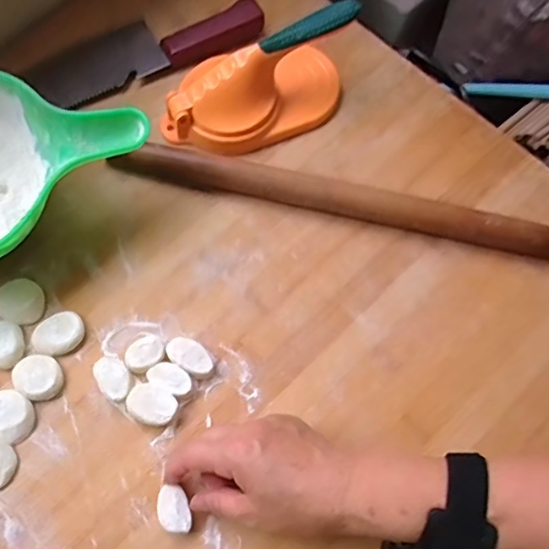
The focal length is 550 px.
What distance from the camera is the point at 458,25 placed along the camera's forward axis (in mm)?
771

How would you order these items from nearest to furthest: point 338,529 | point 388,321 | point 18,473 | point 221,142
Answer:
point 338,529, point 18,473, point 388,321, point 221,142

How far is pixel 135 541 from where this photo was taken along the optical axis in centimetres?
35.8

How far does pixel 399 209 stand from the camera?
1.562ft

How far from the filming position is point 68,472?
374 millimetres

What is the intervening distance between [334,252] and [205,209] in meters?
0.12

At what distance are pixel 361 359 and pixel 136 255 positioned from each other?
0.669ft

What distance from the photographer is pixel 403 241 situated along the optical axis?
48.4cm

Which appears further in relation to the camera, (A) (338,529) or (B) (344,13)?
(B) (344,13)

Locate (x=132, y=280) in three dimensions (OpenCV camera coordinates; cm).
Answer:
(-11.8, 0.6, 44.4)

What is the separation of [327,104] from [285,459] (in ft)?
1.10

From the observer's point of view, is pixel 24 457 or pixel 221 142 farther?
pixel 221 142

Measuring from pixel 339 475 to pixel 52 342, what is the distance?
24.2cm

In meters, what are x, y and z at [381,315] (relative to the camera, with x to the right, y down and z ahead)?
(0.084, 0.036, 0.455)

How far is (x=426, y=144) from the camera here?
530 millimetres

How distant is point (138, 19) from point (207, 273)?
269 mm

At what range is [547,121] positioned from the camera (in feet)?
2.43

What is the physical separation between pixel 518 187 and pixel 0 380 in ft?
1.53

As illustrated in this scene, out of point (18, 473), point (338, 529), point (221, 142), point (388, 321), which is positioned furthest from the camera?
point (221, 142)

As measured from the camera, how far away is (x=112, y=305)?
0.43 meters

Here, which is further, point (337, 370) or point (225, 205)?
point (225, 205)

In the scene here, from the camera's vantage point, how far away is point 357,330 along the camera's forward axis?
1.465ft

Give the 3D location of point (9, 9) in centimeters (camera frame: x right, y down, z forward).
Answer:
(-25.0, -24.3, 53.6)
